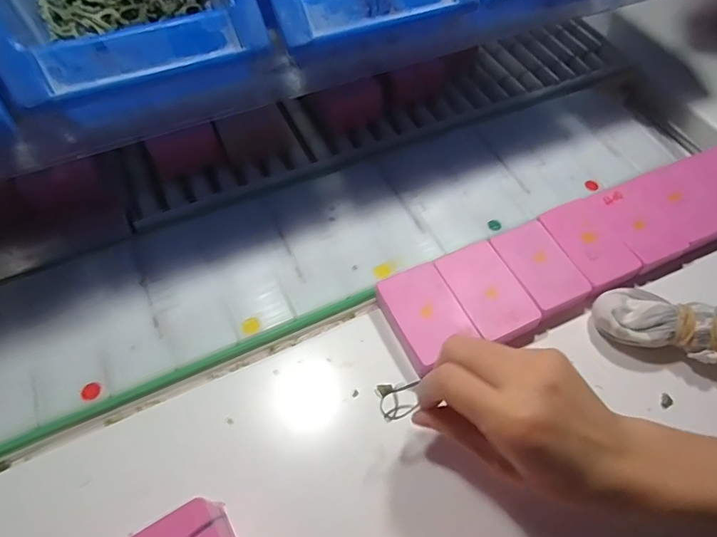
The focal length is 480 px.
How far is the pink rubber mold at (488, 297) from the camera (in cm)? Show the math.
Opposite edges: (461, 248), (521, 339)
Real size: about 7.3 cm
Apparent size = sqrt((521 - 461)^2 + (339 - 248)^2) = 109 px
Distance = focal length * real size / apparent size = 480 * 7.3 / 109 = 32.1 cm
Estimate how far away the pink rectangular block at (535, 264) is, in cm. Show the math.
Opposite edges: (515, 227), (572, 310)
Real size: about 7.1 cm
Apparent size = sqrt((572 - 515)^2 + (310 - 227)^2) = 101 px
Distance = focal length * real size / apparent size = 480 * 7.1 / 101 = 33.7 cm
